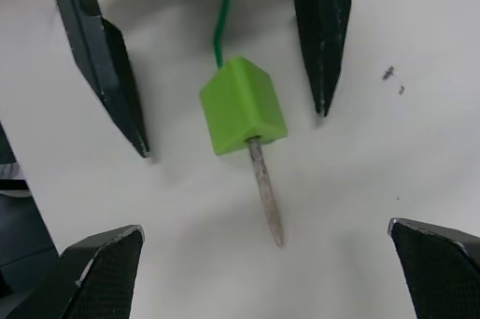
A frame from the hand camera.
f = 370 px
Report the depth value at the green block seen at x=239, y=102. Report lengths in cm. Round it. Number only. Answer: 14
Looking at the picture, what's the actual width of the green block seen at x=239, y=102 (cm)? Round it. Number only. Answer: 3
